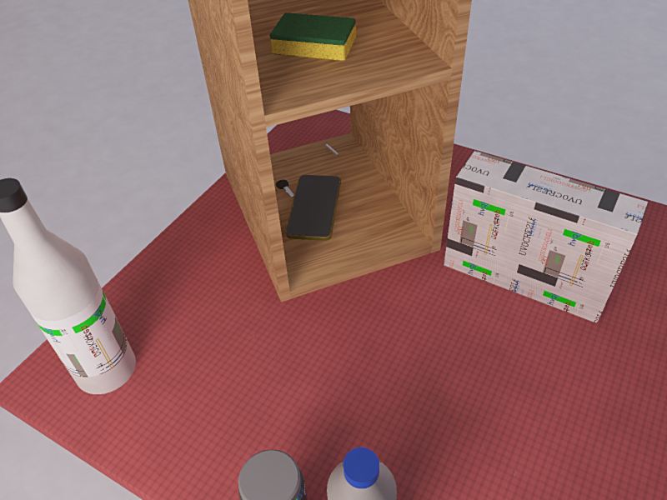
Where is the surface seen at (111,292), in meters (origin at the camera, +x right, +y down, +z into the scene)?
(-0.317, 0.061, 0.858)

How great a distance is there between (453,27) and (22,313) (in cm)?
152.2

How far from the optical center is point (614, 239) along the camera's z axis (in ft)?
2.260

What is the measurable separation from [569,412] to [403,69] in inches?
17.31

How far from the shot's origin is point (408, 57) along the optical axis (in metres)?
0.692

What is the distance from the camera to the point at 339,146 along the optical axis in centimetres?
105.2

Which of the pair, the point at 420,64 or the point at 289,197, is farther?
the point at 289,197

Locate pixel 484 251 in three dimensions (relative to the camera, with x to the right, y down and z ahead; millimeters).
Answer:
(203, 2, 807)

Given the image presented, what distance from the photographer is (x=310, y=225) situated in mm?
905

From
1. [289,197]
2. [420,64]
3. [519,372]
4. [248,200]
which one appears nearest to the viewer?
[420,64]

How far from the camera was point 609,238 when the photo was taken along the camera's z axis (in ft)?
2.267

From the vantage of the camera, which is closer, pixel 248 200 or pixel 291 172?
pixel 248 200

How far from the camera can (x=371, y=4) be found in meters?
0.791

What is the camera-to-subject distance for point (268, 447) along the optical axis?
2.254ft

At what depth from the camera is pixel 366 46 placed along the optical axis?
2.343 ft

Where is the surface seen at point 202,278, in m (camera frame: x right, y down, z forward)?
(-0.190, 0.042, 0.870)

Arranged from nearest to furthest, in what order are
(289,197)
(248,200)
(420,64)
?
(420,64) < (248,200) < (289,197)

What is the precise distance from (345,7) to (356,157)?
28.9 centimetres

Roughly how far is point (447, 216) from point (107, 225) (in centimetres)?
135.5

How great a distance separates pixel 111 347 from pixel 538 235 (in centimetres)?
53.1

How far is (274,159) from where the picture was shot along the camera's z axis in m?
1.034

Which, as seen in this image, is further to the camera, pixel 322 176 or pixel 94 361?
pixel 322 176

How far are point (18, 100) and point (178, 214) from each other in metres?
1.080
